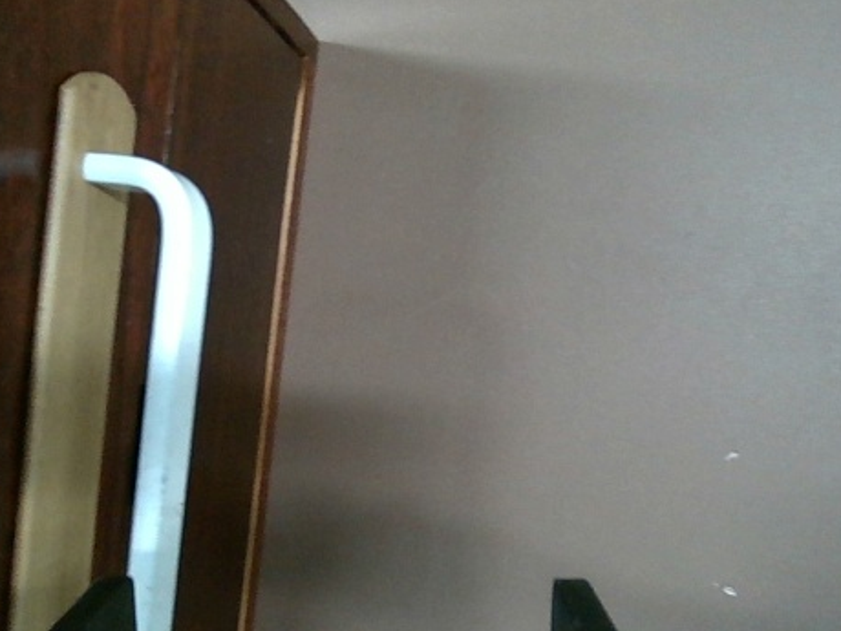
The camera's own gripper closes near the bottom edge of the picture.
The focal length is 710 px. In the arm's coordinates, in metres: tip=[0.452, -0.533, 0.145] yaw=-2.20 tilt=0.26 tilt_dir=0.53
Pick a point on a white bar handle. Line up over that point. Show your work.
White bar handle: pixel (172, 377)
Going straight down, the gripper lands at: (448, 491)
Error right in the image: about -0.042 m
Error up in the image: about 0.056 m
Image right, in the arm's axes = (cos(yaw), sin(yaw)) = (cos(-2.20), sin(-2.20)) = (-0.589, -0.808)
Image up, in the arm's axes = (-sin(yaw), cos(yaw)) = (0.808, -0.589)
Move = error right * image right + error up * image up = -0.042 * (-0.589, -0.808) + 0.056 * (0.808, -0.589) = (0.070, 0.001) m
Goal = tip + move = (0.452, -0.533) + (0.070, 0.001) = (0.522, -0.532) m
Length of the move = sqrt(0.070^2 + 0.001^2) = 0.070 m
Lined up already (within 0.02 m)? 0.070 >= 0.02, so no
